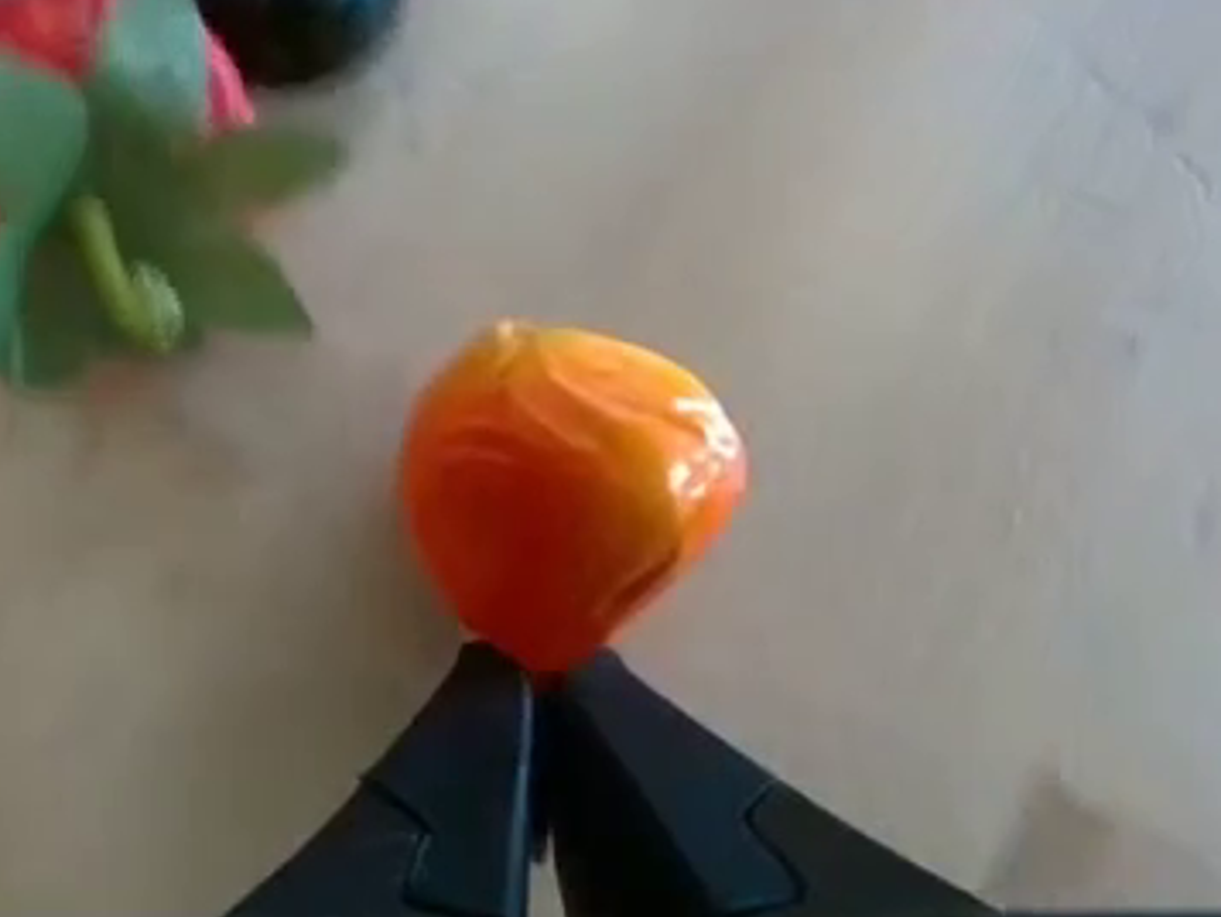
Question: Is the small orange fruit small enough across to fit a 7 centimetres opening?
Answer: Yes.

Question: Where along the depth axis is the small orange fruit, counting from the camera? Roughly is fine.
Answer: Approximately 9 centimetres.

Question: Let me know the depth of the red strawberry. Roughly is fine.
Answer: Approximately 8 centimetres.

